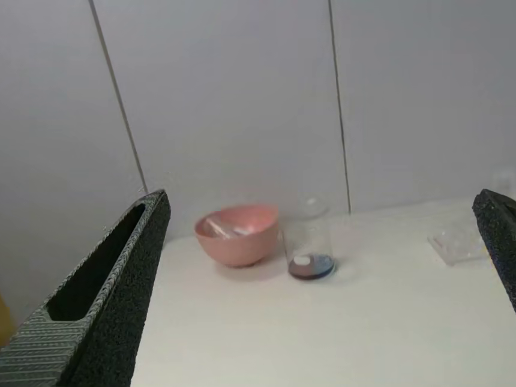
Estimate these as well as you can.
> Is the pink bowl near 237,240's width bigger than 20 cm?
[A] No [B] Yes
A
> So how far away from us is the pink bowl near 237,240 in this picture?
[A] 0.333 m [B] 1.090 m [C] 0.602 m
C
